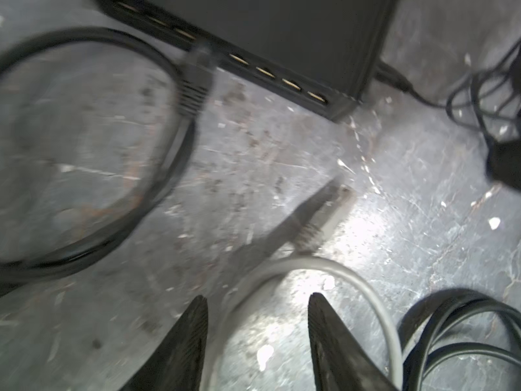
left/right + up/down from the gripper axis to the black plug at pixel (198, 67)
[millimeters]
Shift 27 millimeters left and 88 millimeters up.
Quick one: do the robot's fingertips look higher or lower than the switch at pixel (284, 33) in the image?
The robot's fingertips are lower in the image.
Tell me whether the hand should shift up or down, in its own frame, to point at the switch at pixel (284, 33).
Move the gripper up.
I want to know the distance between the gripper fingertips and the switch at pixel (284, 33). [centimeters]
It's 11.6 centimeters.
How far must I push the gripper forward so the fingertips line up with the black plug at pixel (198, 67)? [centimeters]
About 5.4 centimeters, forward only.
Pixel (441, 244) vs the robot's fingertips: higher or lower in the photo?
Pixel (441, 244) is higher in the photo.
